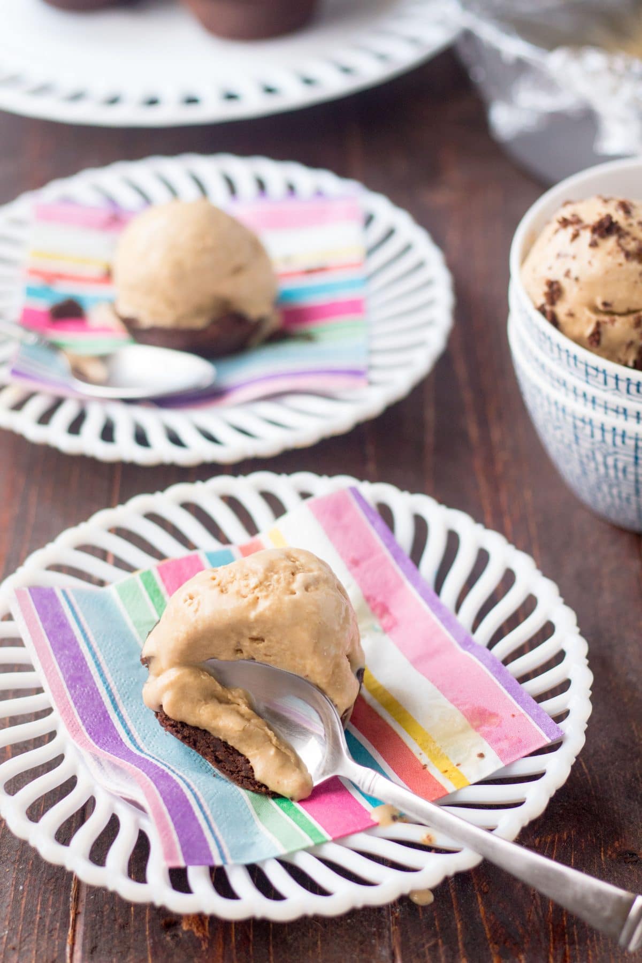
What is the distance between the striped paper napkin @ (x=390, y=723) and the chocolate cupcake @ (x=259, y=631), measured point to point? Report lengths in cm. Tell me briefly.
Best guess: 4.7 cm.

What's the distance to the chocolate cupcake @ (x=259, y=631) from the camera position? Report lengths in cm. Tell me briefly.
The depth is 41.4 cm.

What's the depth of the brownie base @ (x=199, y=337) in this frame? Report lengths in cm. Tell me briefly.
Approximately 57.0 cm.

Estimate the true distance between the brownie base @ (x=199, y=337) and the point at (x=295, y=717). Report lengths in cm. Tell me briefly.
approx 19.6 cm

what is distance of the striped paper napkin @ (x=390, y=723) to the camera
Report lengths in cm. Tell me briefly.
About 42.7 cm.

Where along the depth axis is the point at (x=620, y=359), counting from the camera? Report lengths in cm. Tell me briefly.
46.0 cm, roughly.

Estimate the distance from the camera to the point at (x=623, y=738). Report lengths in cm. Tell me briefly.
Its depth is about 44.3 cm.

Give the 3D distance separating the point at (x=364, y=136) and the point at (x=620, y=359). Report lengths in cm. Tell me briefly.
It comes to 29.3 cm.

